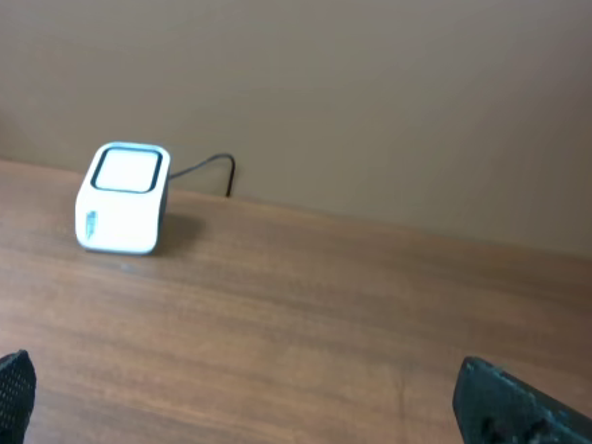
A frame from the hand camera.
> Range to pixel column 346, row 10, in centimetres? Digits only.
52.1
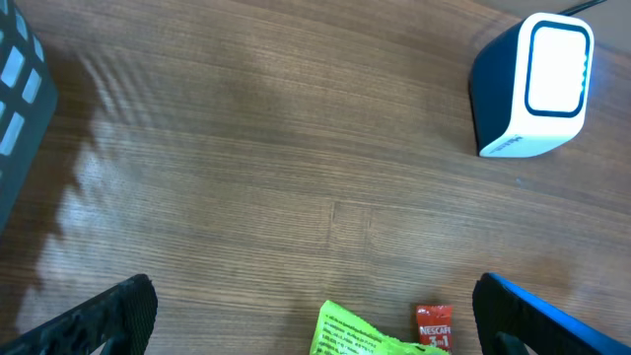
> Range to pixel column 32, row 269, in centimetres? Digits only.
22.8
